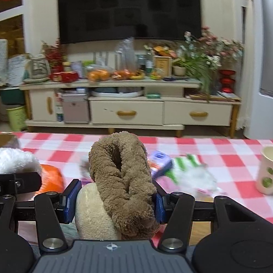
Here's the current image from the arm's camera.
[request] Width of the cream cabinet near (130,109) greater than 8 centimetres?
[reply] yes
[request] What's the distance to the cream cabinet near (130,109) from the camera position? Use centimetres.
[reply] Depth: 142.5 centimetres.
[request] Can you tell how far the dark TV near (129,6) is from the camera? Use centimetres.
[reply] It's about 135.8 centimetres away.
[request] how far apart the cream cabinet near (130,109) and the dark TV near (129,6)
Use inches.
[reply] Close to 32.1 inches.
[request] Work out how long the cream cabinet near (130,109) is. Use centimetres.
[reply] Best guess, 51.8 centimetres.
